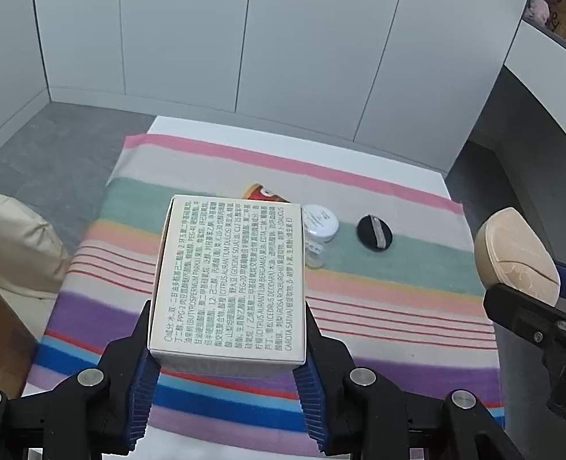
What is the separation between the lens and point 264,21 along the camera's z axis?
3.310 feet

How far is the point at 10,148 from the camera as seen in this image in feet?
3.45

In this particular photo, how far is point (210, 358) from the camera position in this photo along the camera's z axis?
0.280ft

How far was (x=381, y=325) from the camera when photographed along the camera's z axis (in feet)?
1.29

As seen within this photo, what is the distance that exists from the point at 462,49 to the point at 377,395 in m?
1.25

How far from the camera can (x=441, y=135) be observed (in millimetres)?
1230

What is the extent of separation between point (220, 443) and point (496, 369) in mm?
360

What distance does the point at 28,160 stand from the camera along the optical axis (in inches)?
40.69

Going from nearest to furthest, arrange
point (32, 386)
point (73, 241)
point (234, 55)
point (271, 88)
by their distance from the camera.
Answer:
1. point (32, 386)
2. point (73, 241)
3. point (234, 55)
4. point (271, 88)

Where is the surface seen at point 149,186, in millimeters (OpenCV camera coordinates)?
(-182, -59, 452)

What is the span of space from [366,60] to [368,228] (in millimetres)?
838

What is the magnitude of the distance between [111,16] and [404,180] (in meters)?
1.16

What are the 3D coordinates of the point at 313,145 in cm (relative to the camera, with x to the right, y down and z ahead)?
(5.5, -14.5, 59.6)

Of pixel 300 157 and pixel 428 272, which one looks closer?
pixel 428 272

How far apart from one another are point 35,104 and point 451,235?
5.293 feet

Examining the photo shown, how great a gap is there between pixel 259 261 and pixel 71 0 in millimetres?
1440

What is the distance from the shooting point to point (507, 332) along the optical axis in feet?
3.29

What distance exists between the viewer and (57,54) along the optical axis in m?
1.12

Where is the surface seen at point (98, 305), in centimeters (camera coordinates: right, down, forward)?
(-19.2, 8.2, 32.7)

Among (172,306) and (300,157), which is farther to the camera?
(300,157)

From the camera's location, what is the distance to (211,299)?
0.302 feet

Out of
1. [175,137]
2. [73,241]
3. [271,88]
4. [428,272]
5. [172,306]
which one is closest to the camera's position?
[172,306]

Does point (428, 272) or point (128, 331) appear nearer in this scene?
point (128, 331)
